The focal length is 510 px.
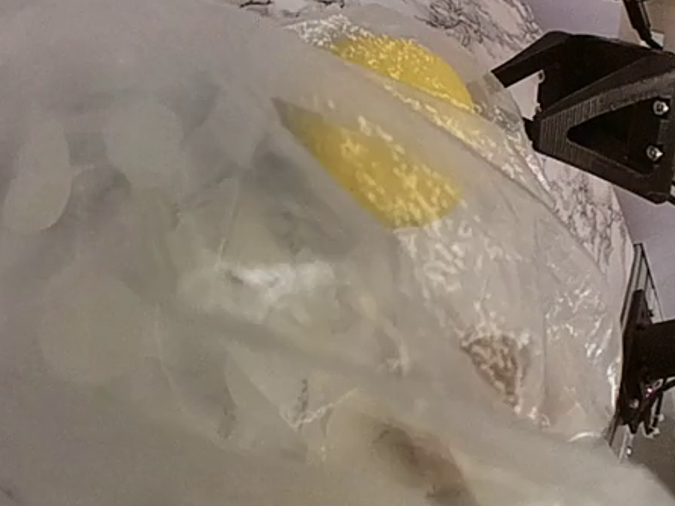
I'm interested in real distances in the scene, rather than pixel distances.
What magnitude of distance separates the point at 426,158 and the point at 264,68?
0.237 feet

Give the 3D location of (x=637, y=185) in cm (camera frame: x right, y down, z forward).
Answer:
(13.4, -3.0, 20.0)

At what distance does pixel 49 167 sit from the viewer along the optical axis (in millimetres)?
131

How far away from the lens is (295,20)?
0.227m

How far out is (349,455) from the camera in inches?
7.06

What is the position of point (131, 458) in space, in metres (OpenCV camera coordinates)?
(-0.057, 0.058, 0.128)

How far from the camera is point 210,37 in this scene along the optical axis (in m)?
0.185

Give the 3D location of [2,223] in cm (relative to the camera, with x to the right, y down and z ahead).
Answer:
(-9.0, -0.8, 11.8)

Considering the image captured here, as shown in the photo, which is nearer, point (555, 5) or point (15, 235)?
point (15, 235)

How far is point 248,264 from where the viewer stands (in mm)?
171

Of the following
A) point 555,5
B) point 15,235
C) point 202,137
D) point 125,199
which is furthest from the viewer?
point 555,5

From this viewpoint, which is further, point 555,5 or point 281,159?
point 555,5

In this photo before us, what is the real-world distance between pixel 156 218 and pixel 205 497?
88 mm

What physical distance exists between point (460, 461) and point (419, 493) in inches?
1.08

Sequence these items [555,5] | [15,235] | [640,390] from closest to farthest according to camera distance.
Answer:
[15,235]
[640,390]
[555,5]

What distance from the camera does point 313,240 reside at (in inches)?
7.32

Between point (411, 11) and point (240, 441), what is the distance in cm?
29.0

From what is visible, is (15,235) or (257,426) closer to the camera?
(15,235)

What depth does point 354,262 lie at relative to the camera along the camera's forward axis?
19.3cm

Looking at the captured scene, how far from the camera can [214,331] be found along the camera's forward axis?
0.158 meters

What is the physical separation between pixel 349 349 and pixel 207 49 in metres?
0.127

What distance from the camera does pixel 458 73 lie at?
18.5 cm

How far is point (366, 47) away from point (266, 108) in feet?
0.144
